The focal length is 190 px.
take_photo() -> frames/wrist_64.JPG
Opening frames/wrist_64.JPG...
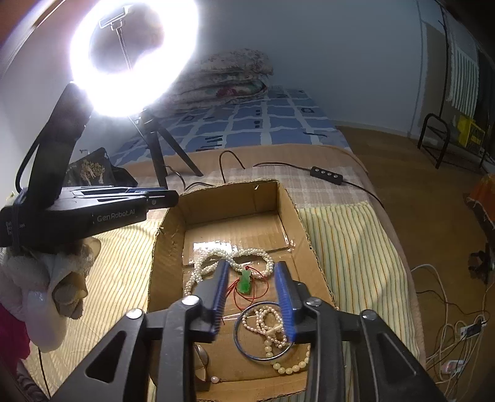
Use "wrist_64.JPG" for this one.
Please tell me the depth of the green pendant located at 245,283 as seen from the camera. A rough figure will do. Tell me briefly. 226 millimeters from the camera.
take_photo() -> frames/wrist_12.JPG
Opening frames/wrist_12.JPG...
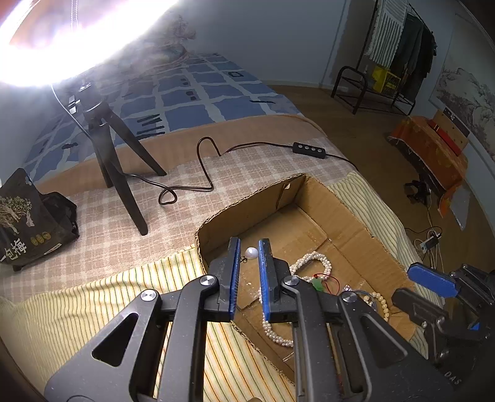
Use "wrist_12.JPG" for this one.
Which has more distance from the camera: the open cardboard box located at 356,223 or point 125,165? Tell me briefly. Point 125,165 is further away.
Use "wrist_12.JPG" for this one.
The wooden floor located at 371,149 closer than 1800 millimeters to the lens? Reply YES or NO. YES
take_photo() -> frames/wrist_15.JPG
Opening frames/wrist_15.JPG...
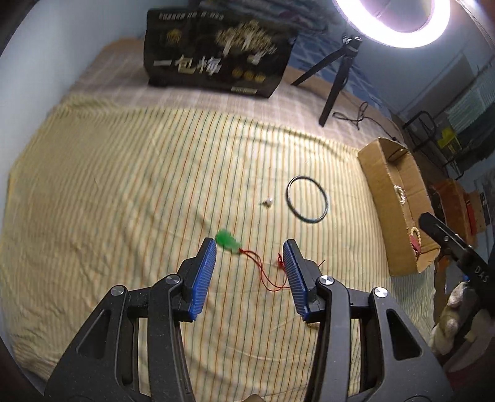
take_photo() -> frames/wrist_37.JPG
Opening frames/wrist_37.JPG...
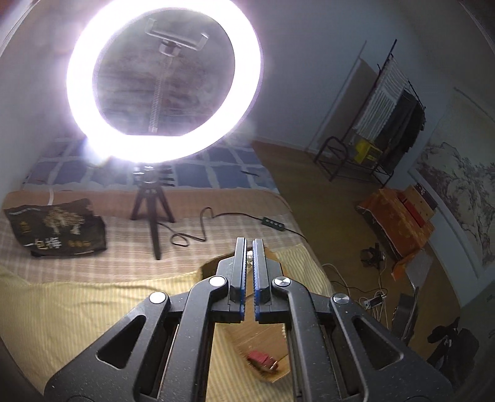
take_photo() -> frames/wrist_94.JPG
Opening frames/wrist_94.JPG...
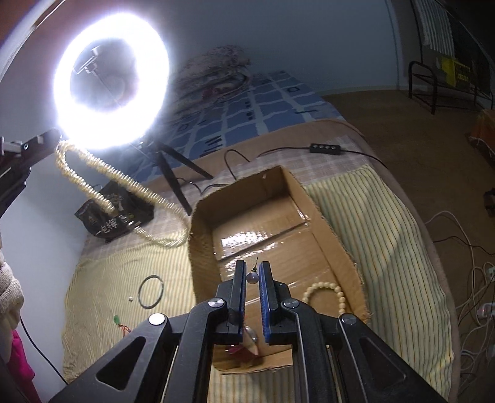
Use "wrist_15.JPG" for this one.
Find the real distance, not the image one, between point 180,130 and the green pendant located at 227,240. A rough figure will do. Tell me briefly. Straight line: 161 millimeters.
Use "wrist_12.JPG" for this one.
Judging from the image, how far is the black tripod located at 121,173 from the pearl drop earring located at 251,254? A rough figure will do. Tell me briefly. They're about 181 millimeters apart.
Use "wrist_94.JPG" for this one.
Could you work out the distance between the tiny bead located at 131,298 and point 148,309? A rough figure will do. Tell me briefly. It comes to 68 millimeters.
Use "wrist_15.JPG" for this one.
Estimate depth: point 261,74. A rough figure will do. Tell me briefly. Point 261,74 sits about 275 millimeters away.
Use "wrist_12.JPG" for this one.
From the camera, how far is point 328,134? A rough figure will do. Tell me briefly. Point 328,134 sits about 1106 millimeters away.
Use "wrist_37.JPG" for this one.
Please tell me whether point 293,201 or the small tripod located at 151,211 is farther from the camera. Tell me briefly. That would be point 293,201.
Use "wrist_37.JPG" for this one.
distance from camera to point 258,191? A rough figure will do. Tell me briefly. Point 258,191 sits about 671 millimeters away.
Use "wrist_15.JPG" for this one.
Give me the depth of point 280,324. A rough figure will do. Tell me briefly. Point 280,324 sits about 182 millimeters away.
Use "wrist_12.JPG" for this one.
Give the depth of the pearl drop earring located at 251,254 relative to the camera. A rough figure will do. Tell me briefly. Maybe 123 millimeters.
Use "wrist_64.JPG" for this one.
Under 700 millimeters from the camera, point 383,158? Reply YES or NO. NO
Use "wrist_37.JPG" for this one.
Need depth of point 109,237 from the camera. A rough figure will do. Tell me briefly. Depth: 344 millimeters.
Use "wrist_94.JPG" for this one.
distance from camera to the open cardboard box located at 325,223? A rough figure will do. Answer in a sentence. The camera is 213 millimeters from the open cardboard box located at 325,223.
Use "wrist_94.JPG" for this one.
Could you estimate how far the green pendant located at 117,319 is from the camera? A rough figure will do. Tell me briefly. 297 millimeters, roughly.
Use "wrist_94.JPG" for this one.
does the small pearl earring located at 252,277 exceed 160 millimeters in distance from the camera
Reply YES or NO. NO
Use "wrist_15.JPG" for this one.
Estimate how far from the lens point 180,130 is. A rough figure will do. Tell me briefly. Somewhere near 242 millimeters.
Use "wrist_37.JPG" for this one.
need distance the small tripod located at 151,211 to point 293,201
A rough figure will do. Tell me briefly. It comes to 1121 millimeters.
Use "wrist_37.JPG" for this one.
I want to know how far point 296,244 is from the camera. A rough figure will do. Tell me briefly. I'd estimate 539 millimeters.
